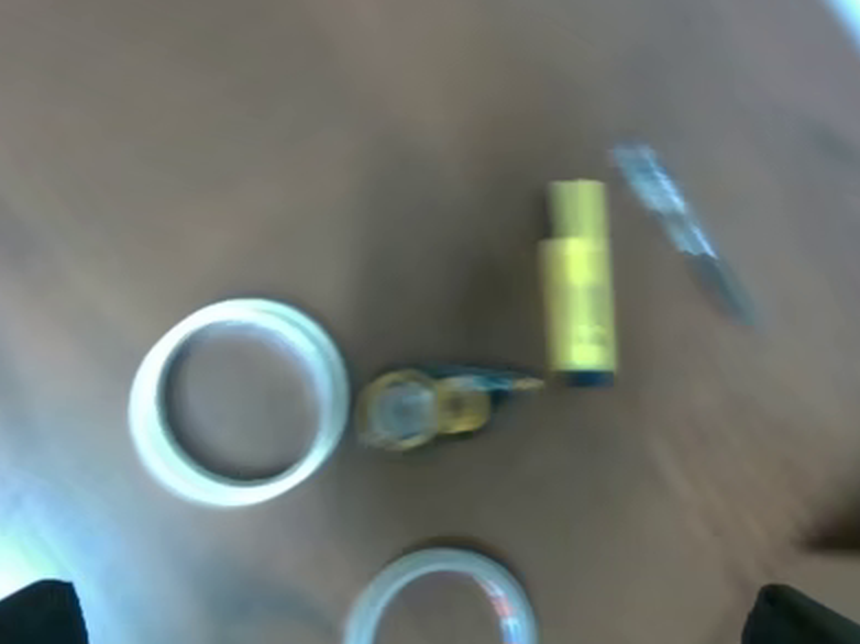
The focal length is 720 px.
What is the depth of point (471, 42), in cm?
41.2
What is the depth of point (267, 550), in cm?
34.3
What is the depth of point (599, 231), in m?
0.410
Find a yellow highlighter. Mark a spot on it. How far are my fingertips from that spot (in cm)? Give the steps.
Where the fingertips would meet: at (400, 623), depth ≈ 9.5 cm
Yellow highlighter: at (575, 269), depth ≈ 39.6 cm
Forward = object depth − fingertip depth = 39.6 − 9.5 = 30.1 cm
Right of the fingertips ≈ 9.4 cm
Down from the fingertips ≈ -9.0 cm
Total distance = √(forward² + right² + down²) = √(30.1² + 9.4² + (-9.0)²) = 32.8 cm
